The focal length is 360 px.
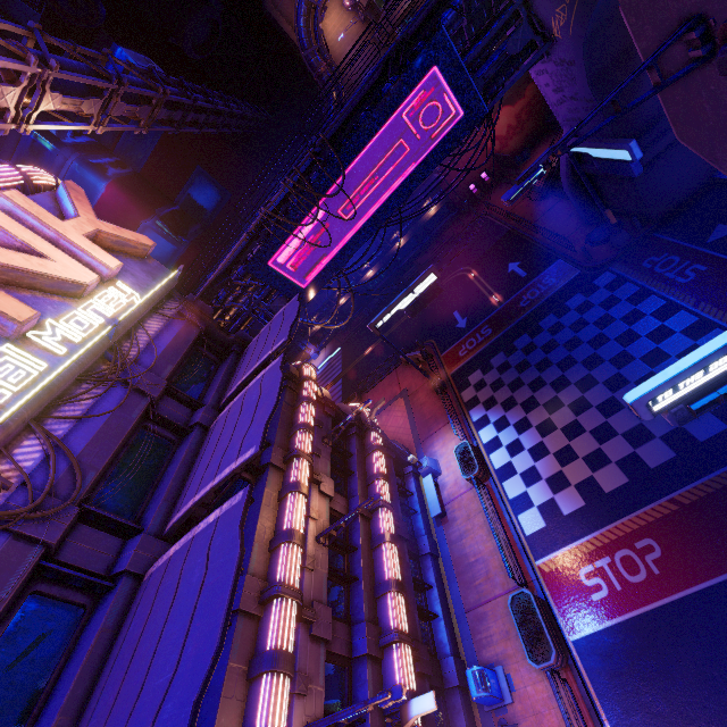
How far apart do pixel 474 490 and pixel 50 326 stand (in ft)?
59.7

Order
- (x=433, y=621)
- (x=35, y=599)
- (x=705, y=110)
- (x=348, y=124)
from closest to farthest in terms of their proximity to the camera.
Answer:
1. (x=705, y=110)
2. (x=35, y=599)
3. (x=433, y=621)
4. (x=348, y=124)

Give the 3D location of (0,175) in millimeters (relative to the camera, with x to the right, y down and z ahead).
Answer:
(-12184, -6311, 12203)

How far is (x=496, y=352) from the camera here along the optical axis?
23.8 metres

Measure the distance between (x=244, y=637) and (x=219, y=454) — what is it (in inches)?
183

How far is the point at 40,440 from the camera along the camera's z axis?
335 inches

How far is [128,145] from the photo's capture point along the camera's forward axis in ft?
153

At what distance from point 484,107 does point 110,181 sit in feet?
145

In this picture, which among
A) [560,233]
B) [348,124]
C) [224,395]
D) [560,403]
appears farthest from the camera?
[560,233]

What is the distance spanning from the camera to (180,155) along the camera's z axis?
1865 inches

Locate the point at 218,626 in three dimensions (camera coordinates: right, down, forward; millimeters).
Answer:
(-1950, 3541, 4895)

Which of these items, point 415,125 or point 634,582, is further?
point 415,125

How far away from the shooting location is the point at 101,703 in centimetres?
592

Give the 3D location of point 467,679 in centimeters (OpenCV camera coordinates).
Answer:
(366, 1114, 1280)

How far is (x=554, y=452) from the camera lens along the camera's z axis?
55.1 feet

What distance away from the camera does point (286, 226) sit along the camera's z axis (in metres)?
19.0

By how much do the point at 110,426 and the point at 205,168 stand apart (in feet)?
161

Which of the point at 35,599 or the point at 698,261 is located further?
the point at 698,261

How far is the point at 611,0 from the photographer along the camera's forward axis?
13.9 meters

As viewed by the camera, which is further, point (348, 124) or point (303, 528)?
point (348, 124)

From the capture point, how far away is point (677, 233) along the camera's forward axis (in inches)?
745

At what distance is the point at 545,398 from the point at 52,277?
20.5 metres

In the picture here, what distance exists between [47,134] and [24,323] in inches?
1883
